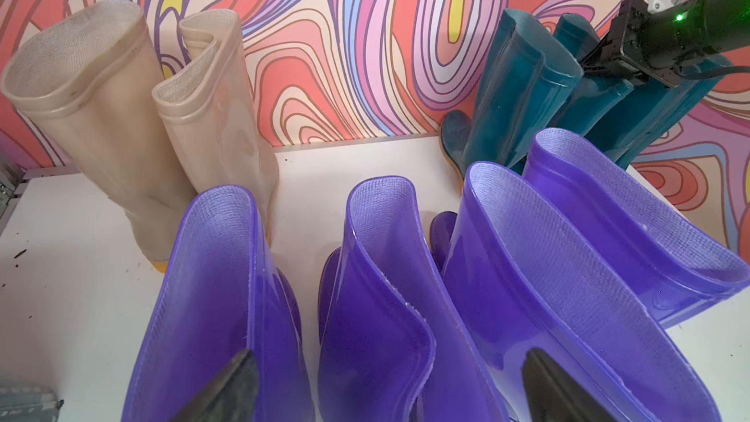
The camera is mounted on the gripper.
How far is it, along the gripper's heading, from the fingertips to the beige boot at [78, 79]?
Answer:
184 mm.
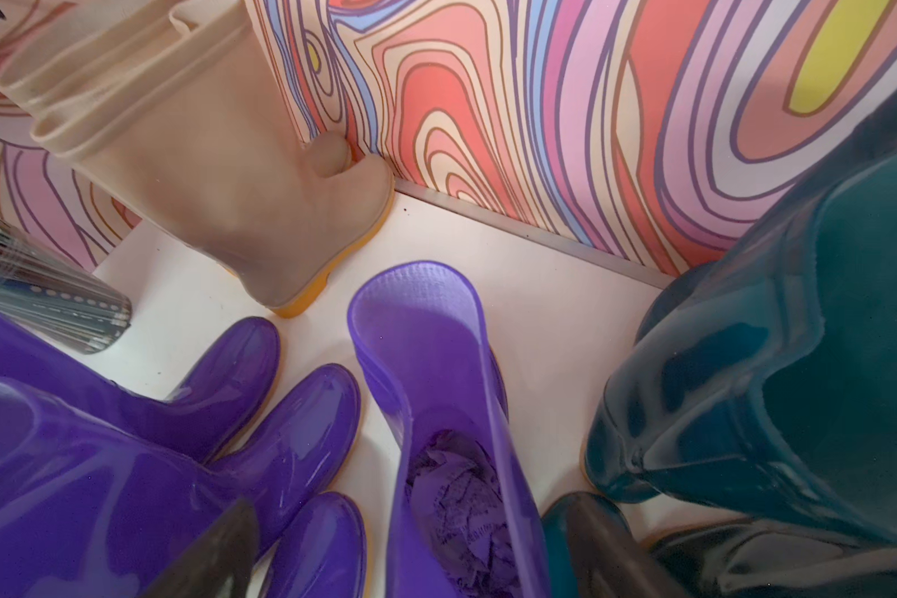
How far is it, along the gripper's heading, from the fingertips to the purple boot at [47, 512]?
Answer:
44 mm.
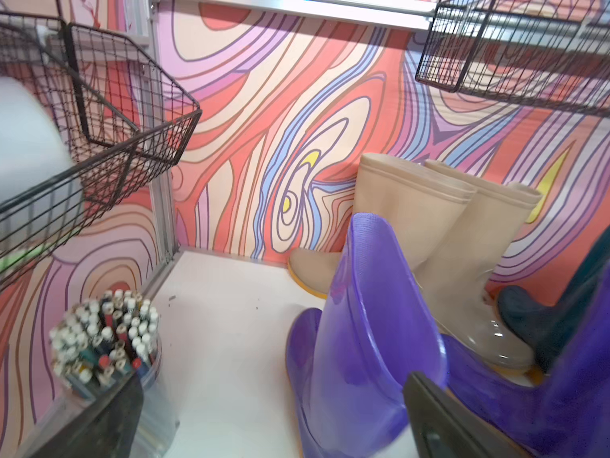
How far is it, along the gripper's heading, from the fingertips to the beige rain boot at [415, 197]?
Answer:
303 mm.
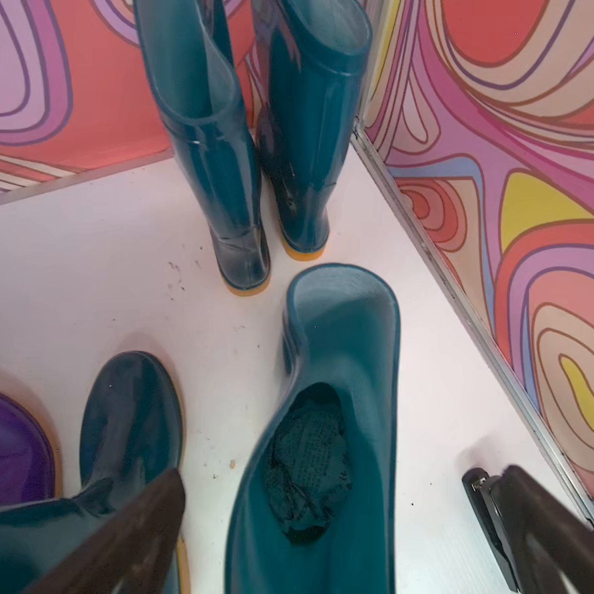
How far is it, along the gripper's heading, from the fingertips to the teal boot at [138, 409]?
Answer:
156 mm.
